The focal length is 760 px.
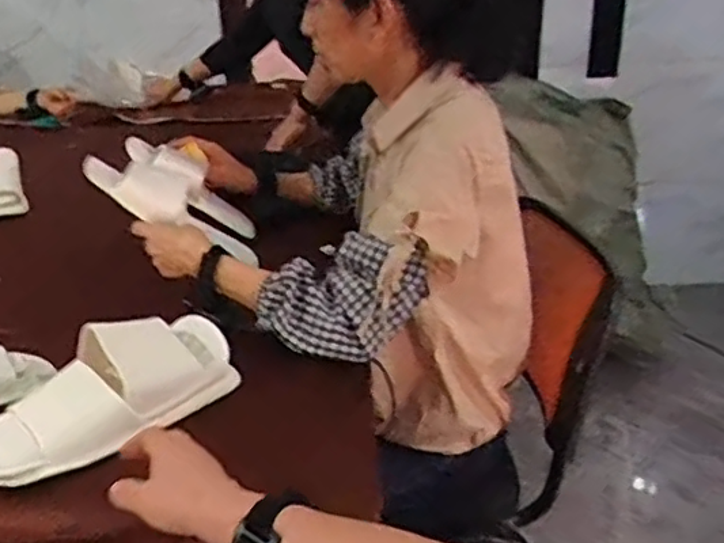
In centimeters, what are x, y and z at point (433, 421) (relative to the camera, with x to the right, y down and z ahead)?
(10.2, 21.4, 107.9)

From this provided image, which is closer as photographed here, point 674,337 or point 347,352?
point 347,352

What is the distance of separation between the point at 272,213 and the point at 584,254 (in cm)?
50.1

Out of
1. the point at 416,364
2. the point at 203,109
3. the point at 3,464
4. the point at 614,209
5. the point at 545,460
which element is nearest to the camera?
the point at 3,464

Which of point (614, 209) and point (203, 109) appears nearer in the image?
point (203, 109)

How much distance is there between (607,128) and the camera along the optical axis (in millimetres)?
2412

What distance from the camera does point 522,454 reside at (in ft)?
3.846

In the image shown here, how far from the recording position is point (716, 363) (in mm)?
2211

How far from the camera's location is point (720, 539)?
1.682m

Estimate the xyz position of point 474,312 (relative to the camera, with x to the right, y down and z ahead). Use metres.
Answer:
(0.148, 0.055, 1.010)

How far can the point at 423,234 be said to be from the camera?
0.914m

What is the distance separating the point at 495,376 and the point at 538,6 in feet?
4.981

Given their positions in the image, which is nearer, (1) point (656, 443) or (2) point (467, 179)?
(2) point (467, 179)

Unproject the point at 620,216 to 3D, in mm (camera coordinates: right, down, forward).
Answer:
(767, -162, 2306)

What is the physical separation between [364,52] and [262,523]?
0.666 meters

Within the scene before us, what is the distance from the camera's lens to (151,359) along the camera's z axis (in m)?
0.767

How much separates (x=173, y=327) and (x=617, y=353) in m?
1.550

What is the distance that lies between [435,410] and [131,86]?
4.992ft

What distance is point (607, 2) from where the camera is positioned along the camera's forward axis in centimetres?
211.8

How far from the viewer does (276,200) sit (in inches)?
49.65

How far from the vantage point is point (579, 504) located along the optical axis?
5.793 ft

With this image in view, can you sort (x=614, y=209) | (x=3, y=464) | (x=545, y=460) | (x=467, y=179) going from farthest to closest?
(x=614, y=209) > (x=545, y=460) > (x=467, y=179) > (x=3, y=464)

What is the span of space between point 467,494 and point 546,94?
1.555 meters
